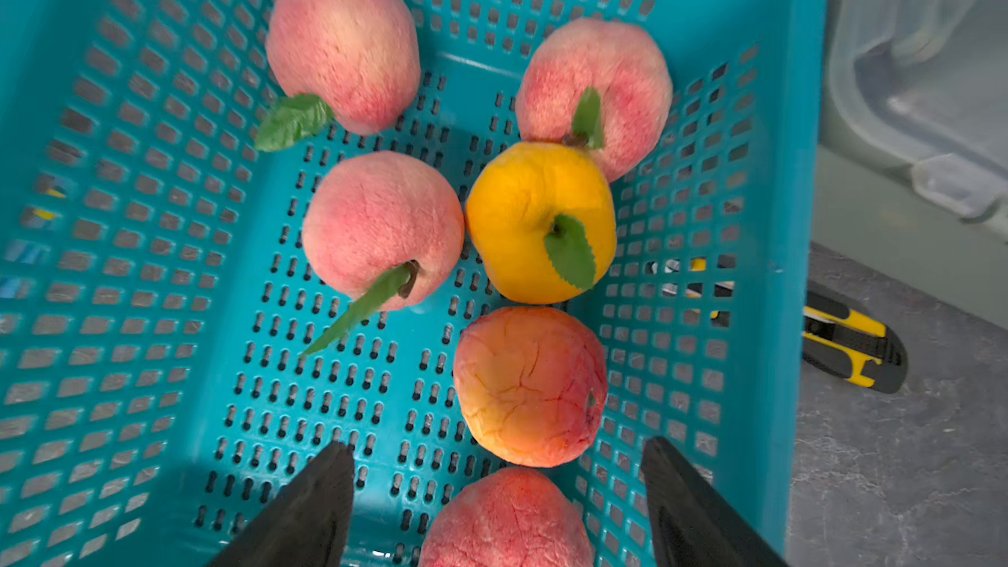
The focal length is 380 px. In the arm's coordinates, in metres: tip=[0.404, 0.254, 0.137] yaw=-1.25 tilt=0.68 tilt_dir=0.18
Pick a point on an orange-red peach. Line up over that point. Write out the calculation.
Orange-red peach: at (529, 385)
Spot straight below the gripper: (479, 422)
Gap right in the image ≈ 0.019 m
Gap up in the image ≈ 0.015 m
Image right, in the arm's axes = (cos(yaw), sin(yaw)) = (cos(-1.25), sin(-1.25)) = (0.315, -0.949)
Image up, in the arm's axes = (-sin(yaw), cos(yaw)) = (0.949, 0.315)
Move = gap right × image right + gap up × image up = 0.019 × (0.315, -0.949) + 0.015 × (0.949, 0.315) = (0.020, -0.013) m
Target = tip + move = (0.404, 0.254) + (0.020, -0.013) = (0.424, 0.241) m
Distance to move = √(0.020² + (-0.013)²) = 0.024 m
Lined up to begin with (within 0.02 m)? 0.024 ≥ 0.02, so no
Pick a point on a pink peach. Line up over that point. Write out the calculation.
Pink peach: at (504, 541)
Spot straight below the gripper: (479, 422)
Gap right in the image ≈ 0.011 m
Gap up in the image ≈ -0.040 m
Image right, in the arm's axes = (cos(yaw), sin(yaw)) = (cos(-1.25), sin(-1.25)) = (0.315, -0.949)
Image up, in the arm's axes = (-sin(yaw), cos(yaw)) = (0.949, 0.315)
Move = gap right × image right + gap up × image up = 0.011 × (0.315, -0.949) + (-0.040) × (0.949, 0.315) = (-0.034, -0.023) m
Target = tip + move = (0.404, 0.254) + (-0.034, -0.023) = (0.370, 0.231) m
Distance to move = √((-0.034)² + (-0.023)²) = 0.041 m
Lined up to begin with (within 0.02 m)? 0.041 ≥ 0.02, so no
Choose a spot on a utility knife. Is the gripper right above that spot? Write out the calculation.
Utility knife: at (852, 342)
Spot straight below the gripper: (479, 422)
Gap right in the image ≈ 0.227 m
Gap up in the image ≈ 0.034 m
Image right, in the arm's axes = (cos(yaw), sin(yaw)) = (cos(-1.25), sin(-1.25)) = (0.315, -0.949)
Image up, in the arm's axes = (-sin(yaw), cos(yaw)) = (0.949, 0.315)
Move = gap right × image right + gap up × image up = 0.227 × (0.315, -0.949) + 0.034 × (0.949, 0.315) = (0.104, -0.205) m
Target = tip + move = (0.404, 0.254) + (0.104, -0.205) = (0.508, 0.049) m
Distance to move = √(0.104² + (-0.205)²) = 0.230 m
Lined up (within 0.02 m)? 0.230 ≥ 0.02, so no
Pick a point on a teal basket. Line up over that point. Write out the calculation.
Teal basket: at (109, 225)
Spot straight below the gripper: (479, 422)
Gap right in the image ≈ -0.140 m
Gap up in the image ≈ 0.069 m
Image right, in the arm's axes = (cos(yaw), sin(yaw)) = (cos(-1.25), sin(-1.25)) = (0.315, -0.949)
Image up, in the arm's axes = (-sin(yaw), cos(yaw)) = (0.949, 0.315)
Move = gap right × image right + gap up × image up = -0.140 × (0.315, -0.949) + 0.069 × (0.949, 0.315) = (0.021, 0.155) m
Target = tip + move = (0.404, 0.254) + (0.021, 0.155) = (0.425, 0.409) m
Distance to move = √(0.021² + 0.155²) = 0.156 m
Lined up to begin with (within 0.02 m)? 0.156 ≥ 0.02, so no
